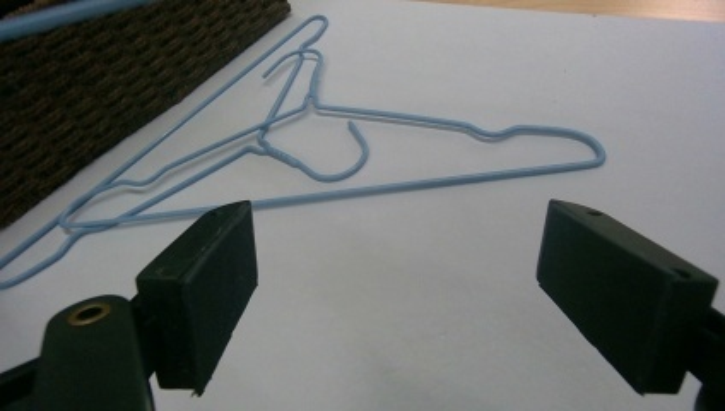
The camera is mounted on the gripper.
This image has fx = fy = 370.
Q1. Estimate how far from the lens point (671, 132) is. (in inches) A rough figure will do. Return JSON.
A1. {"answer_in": 9}

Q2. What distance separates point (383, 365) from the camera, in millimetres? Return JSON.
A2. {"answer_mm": 182}

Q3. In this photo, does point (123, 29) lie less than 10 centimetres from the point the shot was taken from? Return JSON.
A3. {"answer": false}

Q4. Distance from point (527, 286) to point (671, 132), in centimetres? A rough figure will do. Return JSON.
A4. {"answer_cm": 15}

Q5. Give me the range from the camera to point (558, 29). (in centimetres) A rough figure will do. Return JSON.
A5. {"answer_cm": 32}

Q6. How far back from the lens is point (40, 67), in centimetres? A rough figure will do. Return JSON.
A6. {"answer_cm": 29}

